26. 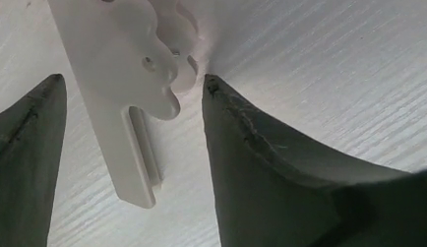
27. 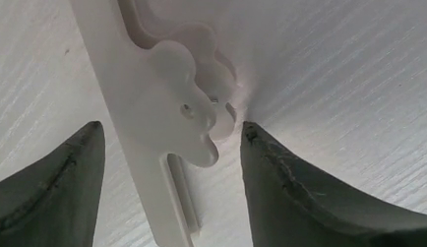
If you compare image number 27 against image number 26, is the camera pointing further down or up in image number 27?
up

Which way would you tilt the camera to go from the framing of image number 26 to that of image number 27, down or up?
up

